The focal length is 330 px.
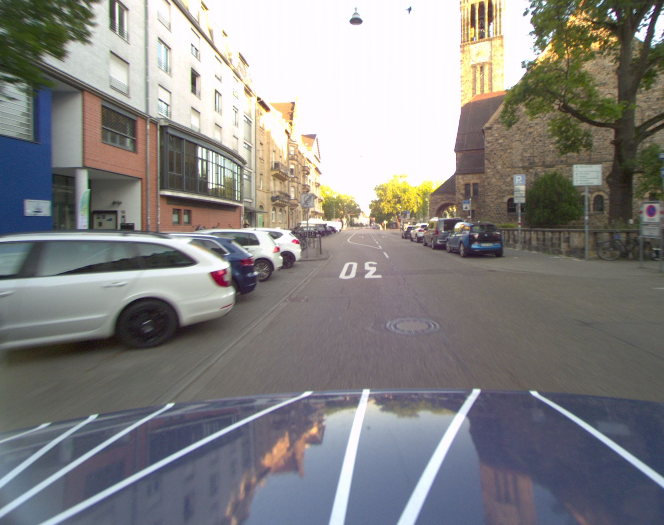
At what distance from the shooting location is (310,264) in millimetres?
14392

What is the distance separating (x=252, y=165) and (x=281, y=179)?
9090mm

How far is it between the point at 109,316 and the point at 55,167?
48.3 feet

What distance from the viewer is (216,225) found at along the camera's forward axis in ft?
89.7

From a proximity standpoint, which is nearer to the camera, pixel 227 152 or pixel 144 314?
pixel 144 314

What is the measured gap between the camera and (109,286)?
14.1 ft

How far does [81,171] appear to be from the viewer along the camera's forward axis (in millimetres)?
14975

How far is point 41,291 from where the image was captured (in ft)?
13.2

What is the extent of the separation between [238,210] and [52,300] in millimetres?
28492

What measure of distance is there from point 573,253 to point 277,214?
3656 centimetres

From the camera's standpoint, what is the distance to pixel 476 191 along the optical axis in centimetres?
3221

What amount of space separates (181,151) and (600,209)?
3817 cm

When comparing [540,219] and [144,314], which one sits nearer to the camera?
[144,314]

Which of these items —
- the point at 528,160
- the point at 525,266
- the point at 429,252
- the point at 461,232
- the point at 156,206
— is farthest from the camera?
the point at 528,160

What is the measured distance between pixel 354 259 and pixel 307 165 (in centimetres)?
5501

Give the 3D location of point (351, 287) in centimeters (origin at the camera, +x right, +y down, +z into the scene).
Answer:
(61, 67, 903)

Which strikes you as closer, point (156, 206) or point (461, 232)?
point (461, 232)

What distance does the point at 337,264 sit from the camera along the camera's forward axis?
14.0m

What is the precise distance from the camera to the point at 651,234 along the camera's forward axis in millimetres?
8937

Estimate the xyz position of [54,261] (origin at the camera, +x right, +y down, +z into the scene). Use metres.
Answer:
(-3.14, -0.04, 4.16)

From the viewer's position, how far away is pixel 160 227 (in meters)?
20.3

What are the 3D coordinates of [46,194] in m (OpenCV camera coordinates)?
(-10.97, -2.75, 13.80)

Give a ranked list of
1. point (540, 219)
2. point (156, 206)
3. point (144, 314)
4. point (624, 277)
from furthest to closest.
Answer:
point (540, 219), point (156, 206), point (624, 277), point (144, 314)
